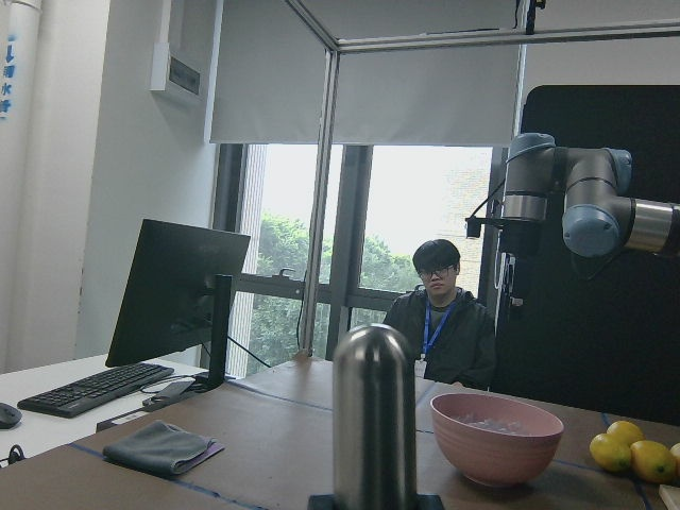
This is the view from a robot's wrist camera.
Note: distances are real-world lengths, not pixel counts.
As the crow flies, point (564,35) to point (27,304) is 2.41 metres.
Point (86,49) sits 2.21 metres from the camera.
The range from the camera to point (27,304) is 2.29 metres.
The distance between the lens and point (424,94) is 2.56 metres.
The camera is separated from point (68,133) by 2.23 metres.
